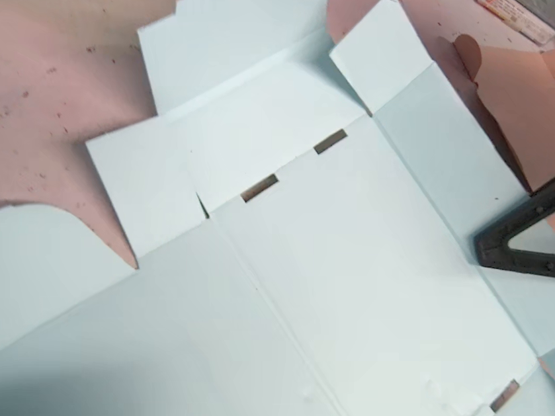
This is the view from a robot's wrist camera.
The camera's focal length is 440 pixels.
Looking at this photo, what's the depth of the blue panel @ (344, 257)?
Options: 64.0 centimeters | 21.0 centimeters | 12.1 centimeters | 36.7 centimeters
21.0 centimeters
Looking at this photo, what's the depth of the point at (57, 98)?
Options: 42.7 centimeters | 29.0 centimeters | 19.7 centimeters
19.7 centimeters
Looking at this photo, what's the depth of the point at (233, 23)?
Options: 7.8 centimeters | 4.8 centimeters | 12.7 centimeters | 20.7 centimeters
20.7 centimeters
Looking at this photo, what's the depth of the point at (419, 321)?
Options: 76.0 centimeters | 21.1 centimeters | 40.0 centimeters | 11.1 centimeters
21.1 centimeters
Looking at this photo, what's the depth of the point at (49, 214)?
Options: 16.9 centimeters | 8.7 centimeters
16.9 centimeters
